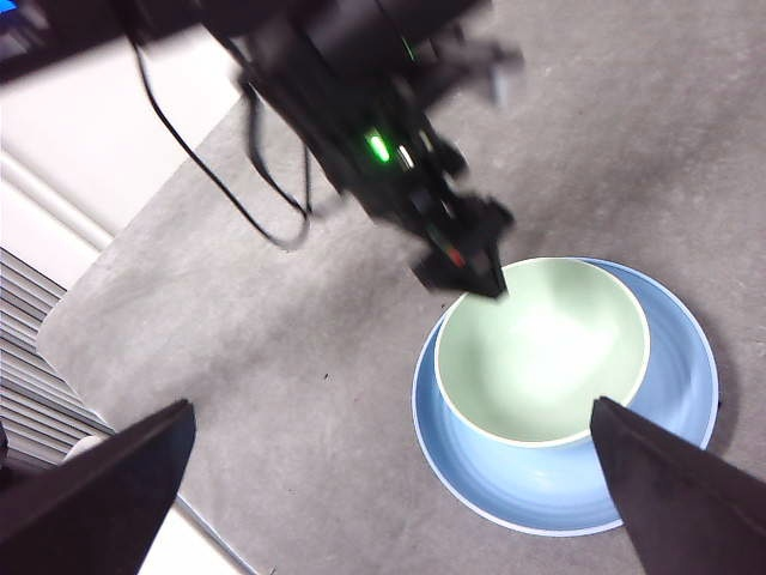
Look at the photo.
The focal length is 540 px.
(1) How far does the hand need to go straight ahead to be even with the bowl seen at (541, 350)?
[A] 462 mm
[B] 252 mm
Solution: B
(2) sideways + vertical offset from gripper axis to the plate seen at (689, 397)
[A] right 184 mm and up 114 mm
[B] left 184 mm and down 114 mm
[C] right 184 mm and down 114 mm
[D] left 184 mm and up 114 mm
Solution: C
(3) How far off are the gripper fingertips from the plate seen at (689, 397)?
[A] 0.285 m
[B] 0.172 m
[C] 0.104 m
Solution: A
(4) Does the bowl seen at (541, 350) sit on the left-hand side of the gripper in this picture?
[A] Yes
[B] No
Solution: B
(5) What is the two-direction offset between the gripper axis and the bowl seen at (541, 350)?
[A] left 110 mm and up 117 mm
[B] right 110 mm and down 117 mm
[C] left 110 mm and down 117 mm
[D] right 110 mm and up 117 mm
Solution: B
